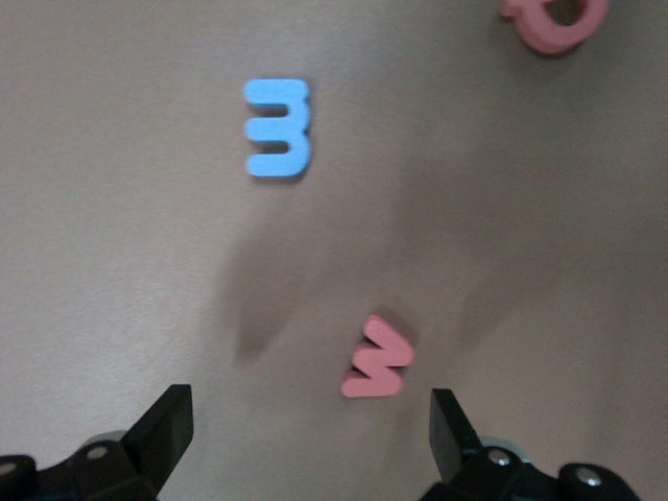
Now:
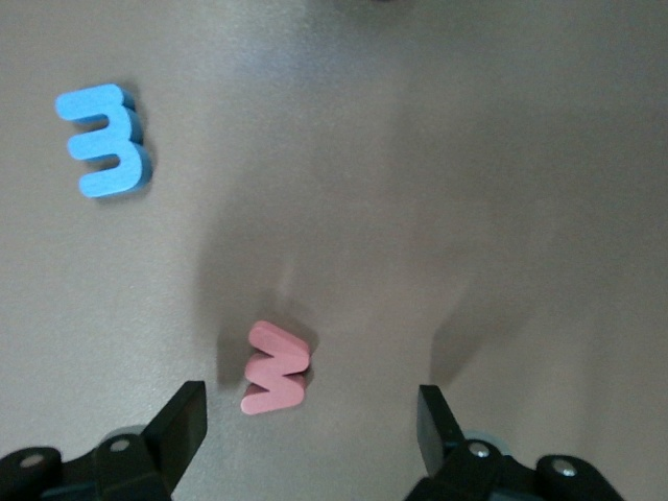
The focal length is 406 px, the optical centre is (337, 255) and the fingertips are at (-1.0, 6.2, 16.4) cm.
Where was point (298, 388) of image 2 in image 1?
[397, 380]
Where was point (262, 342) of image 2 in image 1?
[375, 334]
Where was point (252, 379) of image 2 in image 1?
[357, 365]
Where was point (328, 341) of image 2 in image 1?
[427, 344]
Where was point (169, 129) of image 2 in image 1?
[333, 129]
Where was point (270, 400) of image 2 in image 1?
[371, 387]
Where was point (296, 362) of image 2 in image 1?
[401, 357]
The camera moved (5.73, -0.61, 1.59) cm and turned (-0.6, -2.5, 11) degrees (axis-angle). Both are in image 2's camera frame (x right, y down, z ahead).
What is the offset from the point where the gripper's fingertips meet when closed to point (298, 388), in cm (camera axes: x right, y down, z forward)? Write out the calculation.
In image 1: (397, 380)
Lens distortion: small
Without the rotation = (397, 380) rotated by (0.6, 2.5, -11) degrees = (437, 361)
Disparity in x = 437 - 298 = 139 px
Pixels from centre = 437 - 337 = 100 px
Depth = (focal length × move right - pixels from centre × move ahead) / disparity = (406 × 5.73 - 100 × 1.59) / 139 = (2326.38 - 159) / 139 = 2167.38 / 139 = 15.6 cm
Right of the camera = (x - centre x) × depth / focal length = (298 - 337) × 15.6 / 406 = -1.5 cm
Down from the camera = (y - centre y) × depth / focal length = (388 - 255) × 15.6 / 406 = 5.1 cm
From the fingertips = (right, down, depth) - fingertips = (-1.5, 5.1, 15.6) - (-1.0, 6.2, 16.4) = (-0.5, -1.1, -0.8) cm
Would the fingertips close on that exact spot? maybe
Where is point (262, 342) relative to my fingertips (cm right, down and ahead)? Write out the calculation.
In image 1: (375, 334)
Lens distortion: small
Without the rotation = (375, 334) rotated by (0.6, 2.5, -11) degrees = (407, 320)
Disparity in x = 407 - 262 = 145 px
Pixels from centre = 407 - 337 = 70 px
Depth = (focal length × move right - pixels from centre × move ahead) / disparity = (406 × 5.73 - 70 × 1.59) / 145 = (2326.38 - 111.3) / 145 = 2215.08 / 145 = 15.3 cm
Right of the camera = (x - centre x) × depth / focal length = (262 - 337) × 15.3 / 406 = -2.8 cm
Down from the camera = (y - centre y) × depth / focal length = (342 - 255) × 15.3 / 406 = 3.3 cm
From the fingertips = (right, down, depth) - fingertips = (-2.8, 3.3, 15.3) - (-1.0, 6.2, 16.4) = (-1.8, -2.9, -1.1) cm
Would the fingertips close on that exact spot? no
